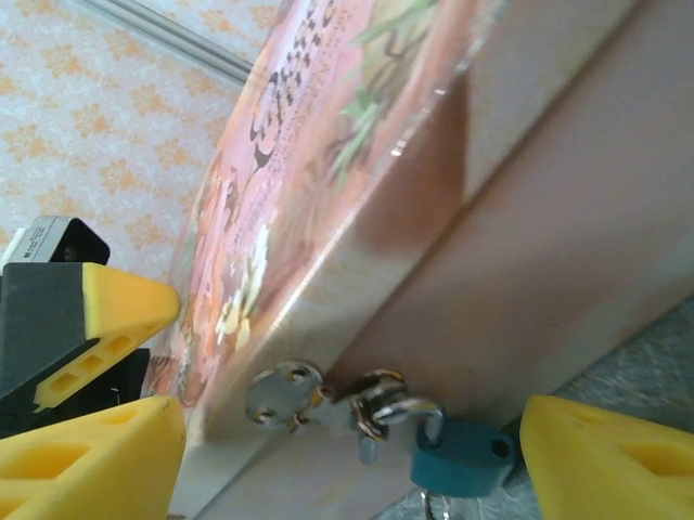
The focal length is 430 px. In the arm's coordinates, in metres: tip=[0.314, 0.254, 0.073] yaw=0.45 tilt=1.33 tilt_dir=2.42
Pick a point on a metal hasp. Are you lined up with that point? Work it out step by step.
Metal hasp: pixel (287, 393)
Where the gripper would land if lowered vertically: (353, 415)
Error right in the image ≈ -0.004 m
Error up in the image ≈ 0.003 m
Image right, in the arm's axes = (cos(yaw), sin(yaw)) = (cos(0.45), sin(0.45)) = (0.900, 0.435)
Image up, in the arm's axes = (-sin(yaw), cos(yaw)) = (-0.435, 0.900)
Move = error right · image right + error up · image up = -0.004 · (0.900, 0.435) + 0.003 · (-0.435, 0.900) = (-0.005, 0.001) m
New position = tip + move = (0.314, 0.254) + (-0.005, 0.001) = (0.309, 0.255) m
Length of the move = √((-0.005)² + 0.001²) = 0.005 m
Lined up (within 0.02 m)? 0.005 < 0.02, so yes
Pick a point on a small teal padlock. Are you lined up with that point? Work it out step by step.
Small teal padlock: pixel (461, 456)
Where the gripper would land if lowered vertically: (353, 415)
Error right in the image ≈ 0.002 m
Error up in the image ≈ -0.005 m
Image right, in the arm's axes = (cos(yaw), sin(yaw)) = (cos(0.45), sin(0.45)) = (0.900, 0.435)
Image up, in the arm's axes = (-sin(yaw), cos(yaw)) = (-0.435, 0.900)
Move = error right · image right + error up · image up = 0.002 · (0.900, 0.435) + (-0.005) · (-0.435, 0.900) = (0.004, -0.004) m
New position = tip + move = (0.314, 0.254) + (0.004, -0.004) = (0.318, 0.250) m
Length of the move = √(0.004² + (-0.004)²) = 0.006 m
Lined up (within 0.02 m)? 0.006 < 0.02, so yes
